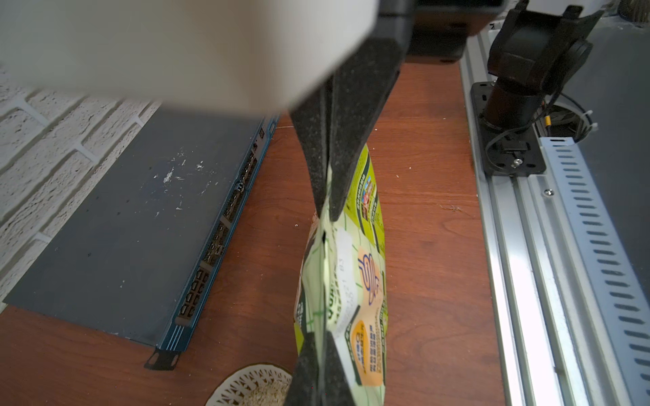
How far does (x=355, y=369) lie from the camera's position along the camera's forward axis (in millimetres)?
85

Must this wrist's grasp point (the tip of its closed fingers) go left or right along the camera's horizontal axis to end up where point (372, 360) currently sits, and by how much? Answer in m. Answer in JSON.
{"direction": "right", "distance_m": 0.023}

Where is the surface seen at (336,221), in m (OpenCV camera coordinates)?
(0.007, 0.005, 0.097)

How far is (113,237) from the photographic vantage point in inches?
13.40

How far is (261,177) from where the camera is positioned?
1.327ft

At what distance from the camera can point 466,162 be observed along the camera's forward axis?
34.3cm

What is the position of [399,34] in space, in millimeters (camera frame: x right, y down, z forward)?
(24, -50, 69)

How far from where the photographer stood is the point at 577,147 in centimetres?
31.8

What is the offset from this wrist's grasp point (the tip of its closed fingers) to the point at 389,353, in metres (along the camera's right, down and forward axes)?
(0.073, 0.092, 0.145)

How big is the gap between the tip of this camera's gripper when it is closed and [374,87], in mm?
93

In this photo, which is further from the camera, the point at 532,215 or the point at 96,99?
the point at 96,99

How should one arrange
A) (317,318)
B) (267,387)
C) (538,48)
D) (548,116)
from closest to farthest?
(317,318), (267,387), (538,48), (548,116)

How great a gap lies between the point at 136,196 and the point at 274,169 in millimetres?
229

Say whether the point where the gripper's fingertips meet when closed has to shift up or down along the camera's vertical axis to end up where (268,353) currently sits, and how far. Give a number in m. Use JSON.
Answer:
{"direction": "down", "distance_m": 0.105}

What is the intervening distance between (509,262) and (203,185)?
1.395 ft

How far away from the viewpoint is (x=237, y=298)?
11.87 inches

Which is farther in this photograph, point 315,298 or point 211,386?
point 211,386

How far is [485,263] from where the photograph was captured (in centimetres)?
26.8

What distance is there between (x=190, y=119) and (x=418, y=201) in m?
0.459

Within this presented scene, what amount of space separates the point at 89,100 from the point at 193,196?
0.366 meters

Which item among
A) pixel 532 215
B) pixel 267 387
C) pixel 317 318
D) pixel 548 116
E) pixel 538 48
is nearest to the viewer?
pixel 317 318

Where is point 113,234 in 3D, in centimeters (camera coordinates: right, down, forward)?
(-31.2, 3.5, 34.5)

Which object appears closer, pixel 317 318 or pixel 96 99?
pixel 317 318

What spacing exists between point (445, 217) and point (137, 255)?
42.3 cm

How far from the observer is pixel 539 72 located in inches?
10.23

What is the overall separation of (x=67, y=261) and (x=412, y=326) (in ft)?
1.585

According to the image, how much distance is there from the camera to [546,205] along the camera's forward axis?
0.945 feet
